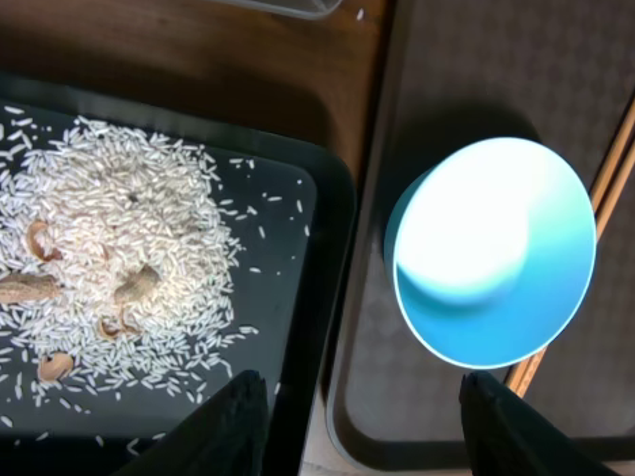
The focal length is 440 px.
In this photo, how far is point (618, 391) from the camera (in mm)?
306

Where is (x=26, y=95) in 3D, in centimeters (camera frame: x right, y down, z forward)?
(-11.9, -5.9, 19.2)

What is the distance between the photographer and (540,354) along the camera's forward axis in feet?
0.927

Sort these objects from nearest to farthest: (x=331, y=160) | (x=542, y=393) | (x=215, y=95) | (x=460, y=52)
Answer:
1. (x=331, y=160)
2. (x=215, y=95)
3. (x=460, y=52)
4. (x=542, y=393)

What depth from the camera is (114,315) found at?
223 mm

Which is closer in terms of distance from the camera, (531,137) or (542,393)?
(531,137)

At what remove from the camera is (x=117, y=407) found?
234 millimetres

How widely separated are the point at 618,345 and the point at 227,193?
0.956 feet

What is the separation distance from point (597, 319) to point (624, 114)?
142mm

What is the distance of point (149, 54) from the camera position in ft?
0.703

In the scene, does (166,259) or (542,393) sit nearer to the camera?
(166,259)

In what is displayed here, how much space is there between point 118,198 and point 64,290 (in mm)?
51

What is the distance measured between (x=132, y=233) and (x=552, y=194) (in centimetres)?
21.7

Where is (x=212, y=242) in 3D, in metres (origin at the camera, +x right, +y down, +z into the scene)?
(-0.052, 0.002, 0.228)

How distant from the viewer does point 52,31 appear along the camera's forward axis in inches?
8.09

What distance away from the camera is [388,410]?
267 millimetres

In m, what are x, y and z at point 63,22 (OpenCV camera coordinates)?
(-0.112, -0.096, 0.206)

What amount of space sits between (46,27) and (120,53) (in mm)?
30

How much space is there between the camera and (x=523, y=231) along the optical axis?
0.257m

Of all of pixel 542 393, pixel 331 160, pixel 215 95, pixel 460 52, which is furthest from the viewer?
pixel 542 393

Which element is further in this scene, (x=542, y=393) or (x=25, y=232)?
(x=542, y=393)

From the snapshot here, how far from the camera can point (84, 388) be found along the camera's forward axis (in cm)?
22.9

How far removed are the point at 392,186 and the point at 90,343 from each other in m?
0.174
